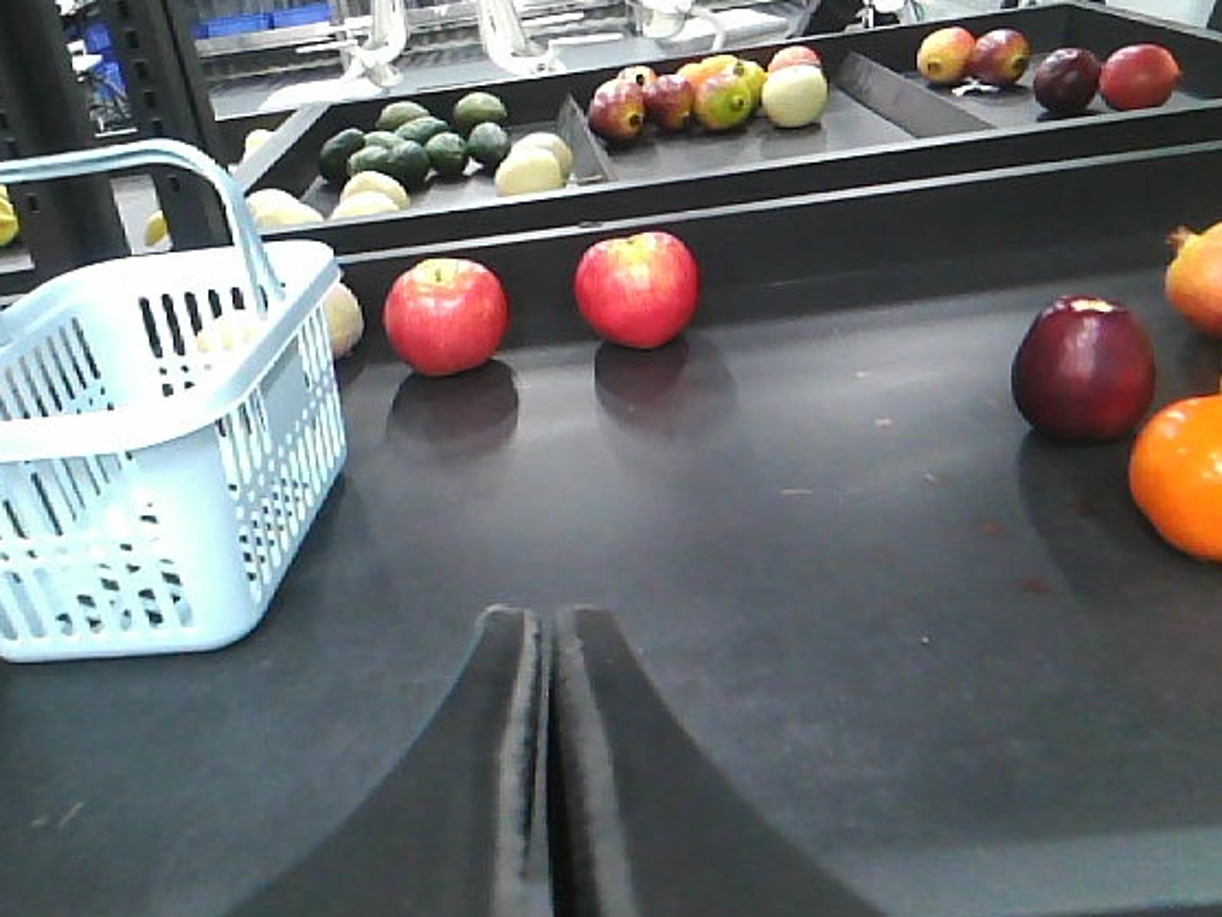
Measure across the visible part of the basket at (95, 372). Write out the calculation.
Actual span ≈ 26.9 cm
Endpoints: (92, 151), (99, 657)
Span in the image = sqrt((99 - 92)^2 + (657 - 151)^2) = 506 px
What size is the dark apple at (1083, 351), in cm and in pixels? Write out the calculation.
Actual span ≈ 8.5 cm
Endpoints: (1083, 297), (1083, 442)
Span in the image = 442 - 297 = 145 px
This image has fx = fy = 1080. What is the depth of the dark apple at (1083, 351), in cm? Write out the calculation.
Depth = focal length * actual span / span in the image = 1080 * 8.5 / 145 = 63.3 cm
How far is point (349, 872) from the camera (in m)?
0.069
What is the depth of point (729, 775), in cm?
45.8
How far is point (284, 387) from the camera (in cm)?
63.2
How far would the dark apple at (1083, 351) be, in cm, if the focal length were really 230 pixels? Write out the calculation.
Depth = focal length * actual span / span in the image = 230 * 8.5 / 145 = 13.5 cm
